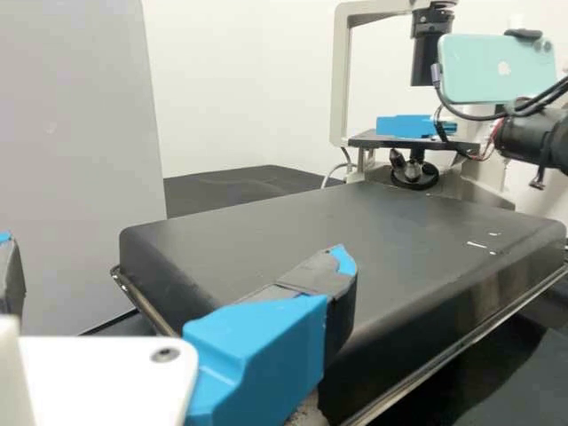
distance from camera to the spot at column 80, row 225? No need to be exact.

0.42 m

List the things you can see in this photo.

A dark box-like slab, a microscope-like device, a phone, a grey panel, some cables and blue-and-black gripper fingers.

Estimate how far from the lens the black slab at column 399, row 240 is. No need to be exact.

0.35 m

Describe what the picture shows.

Blue-and-black gripper parts are in the foreground in front of a big dark slab with rounded edges, with a microscope-like device and a mint-green phone behind it against a white wall.

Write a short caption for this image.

Gripper beside a large dark slab

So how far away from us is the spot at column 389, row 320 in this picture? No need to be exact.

0.23 m

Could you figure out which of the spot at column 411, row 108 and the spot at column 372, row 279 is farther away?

the spot at column 411, row 108

